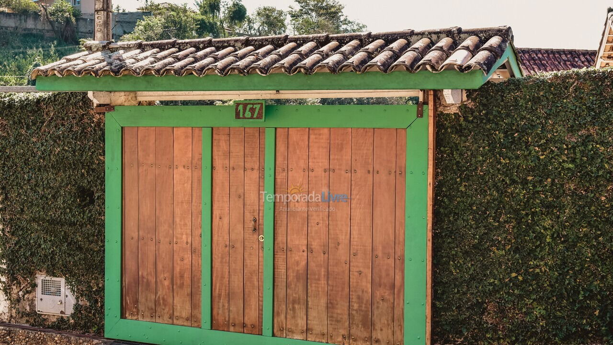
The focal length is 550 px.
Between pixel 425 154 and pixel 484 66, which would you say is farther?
pixel 425 154

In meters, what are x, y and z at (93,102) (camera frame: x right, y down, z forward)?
(-2.33, -0.76, 5.98)

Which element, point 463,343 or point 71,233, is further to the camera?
point 71,233

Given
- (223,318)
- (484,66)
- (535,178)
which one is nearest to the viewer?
(484,66)

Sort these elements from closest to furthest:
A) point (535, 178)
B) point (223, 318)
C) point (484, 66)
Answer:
point (484, 66), point (535, 178), point (223, 318)

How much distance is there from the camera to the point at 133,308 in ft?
19.3

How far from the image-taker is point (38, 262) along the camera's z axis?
21.4 ft

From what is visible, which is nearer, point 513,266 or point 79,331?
point 513,266

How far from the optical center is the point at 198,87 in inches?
190

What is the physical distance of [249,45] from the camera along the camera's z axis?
5.63m

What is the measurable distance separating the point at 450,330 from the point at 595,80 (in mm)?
2557

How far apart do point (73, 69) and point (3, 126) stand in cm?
222

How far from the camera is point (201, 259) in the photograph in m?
5.62

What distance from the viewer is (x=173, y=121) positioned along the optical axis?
561 centimetres

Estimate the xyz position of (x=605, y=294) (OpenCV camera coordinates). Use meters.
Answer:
(2.59, 1.06, 4.73)

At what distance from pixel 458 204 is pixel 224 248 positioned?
234 cm

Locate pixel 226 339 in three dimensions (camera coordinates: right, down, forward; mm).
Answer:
(-817, 1700, 5559)

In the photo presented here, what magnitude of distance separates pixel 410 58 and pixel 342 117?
1000 mm

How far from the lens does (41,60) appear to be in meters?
41.8

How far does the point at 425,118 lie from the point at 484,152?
600 mm

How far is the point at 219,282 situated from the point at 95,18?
16.9ft

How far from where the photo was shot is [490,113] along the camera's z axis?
4844 mm

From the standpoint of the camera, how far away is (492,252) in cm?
494
